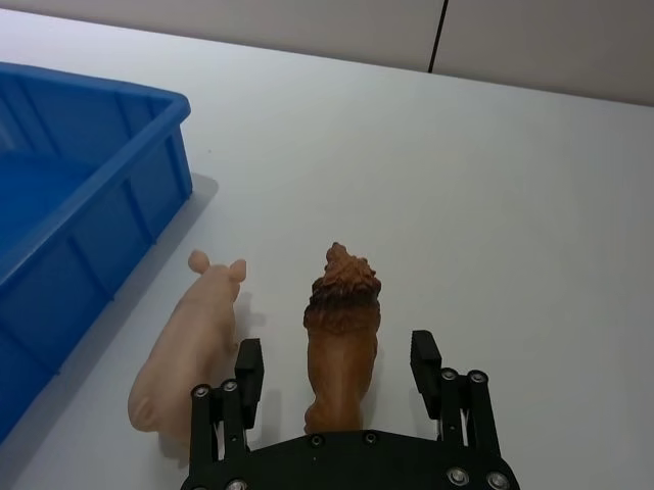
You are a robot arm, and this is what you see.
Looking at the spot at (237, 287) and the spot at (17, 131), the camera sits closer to the spot at (237, 287).
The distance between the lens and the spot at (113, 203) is 21.6 centimetres.
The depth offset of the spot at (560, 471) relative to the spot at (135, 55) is -27.1 centimetres.
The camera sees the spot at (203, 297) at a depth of 18.4 centimetres.
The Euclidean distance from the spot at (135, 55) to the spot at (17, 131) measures 19.7 centimetres.
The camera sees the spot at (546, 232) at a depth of 28.9 centimetres.
